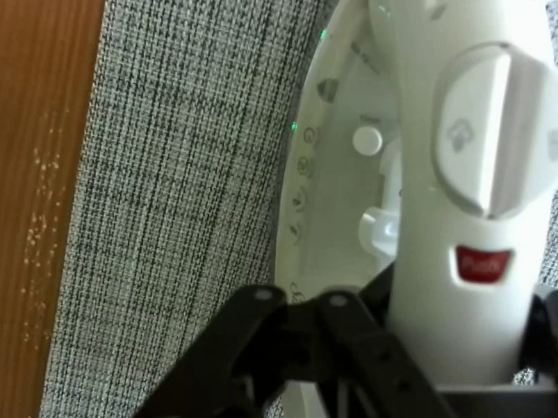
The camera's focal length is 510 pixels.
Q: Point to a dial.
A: (508, 132)
